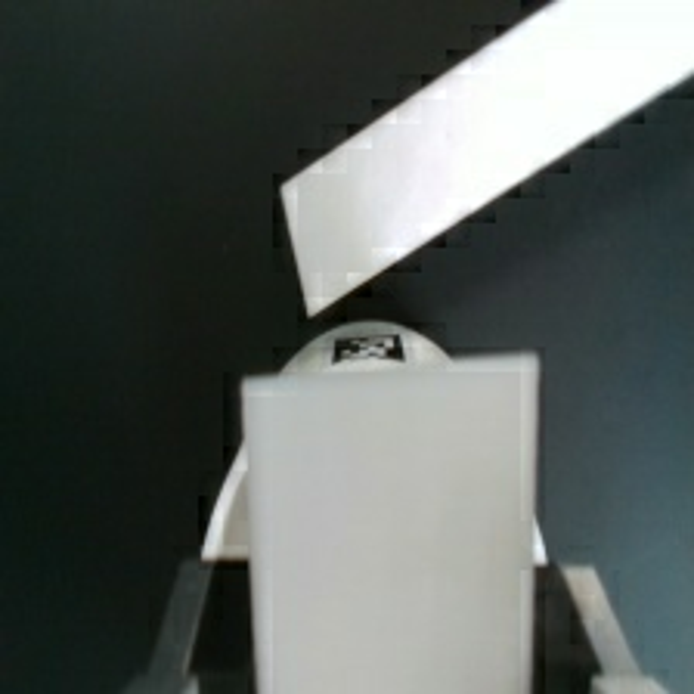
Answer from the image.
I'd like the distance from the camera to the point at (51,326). about 16.0cm
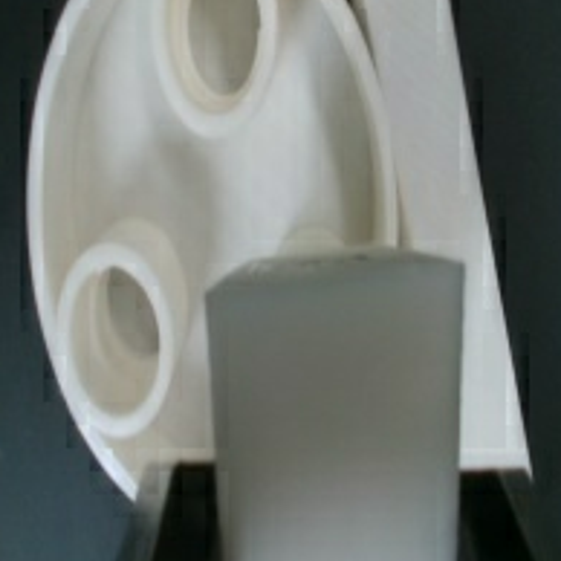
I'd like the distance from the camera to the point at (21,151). about 15.8cm
